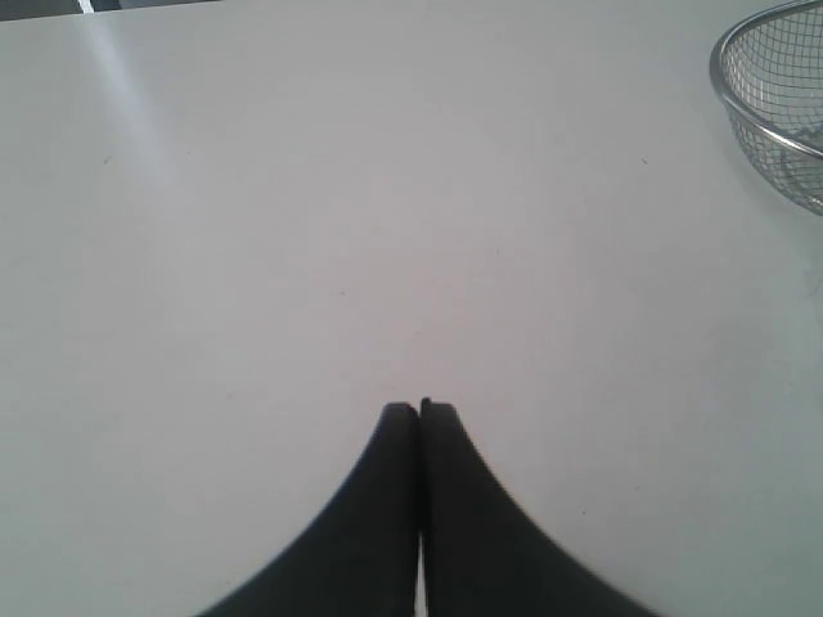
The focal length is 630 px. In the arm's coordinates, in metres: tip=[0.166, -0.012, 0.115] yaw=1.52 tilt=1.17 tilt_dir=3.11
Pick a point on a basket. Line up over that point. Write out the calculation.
Basket: at (767, 61)
Spot straight below the gripper: below the image
Gap right in the image ≈ 0.214 m
Gap up in the image ≈ 0.314 m
Image right, in the arm's axes = (cos(yaw), sin(yaw)) = (cos(1.52), sin(1.52)) = (0.051, 0.999)
Image up, in the arm's axes = (-sin(yaw), cos(yaw)) = (-0.999, 0.051)
Move = gap right × image right + gap up × image up = 0.214 × (0.051, 0.999) + 0.314 × (-0.999, 0.051) = (-0.303, 0.230) m
Target = tip + move = (0.166, -0.012) + (-0.303, 0.230) = (-0.137, 0.218) m
Distance to move = √((-0.303)² + 0.230²) = 0.380 m
Lined up to begin with (within 0.02 m)? 0.380 ≥ 0.02, so no
